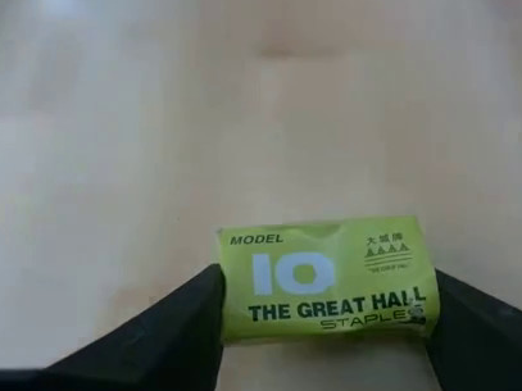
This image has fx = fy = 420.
Operator: What does the green staple box measure lengthwise?
Robot: approximately 0.048 m
Operator: Before I do anything, I need to know how wide the green staple box is.
Robot: approximately 0.027 m
Operator: What's the distance from my viewpoint to the green staple box?
Robot: approximately 0.095 m
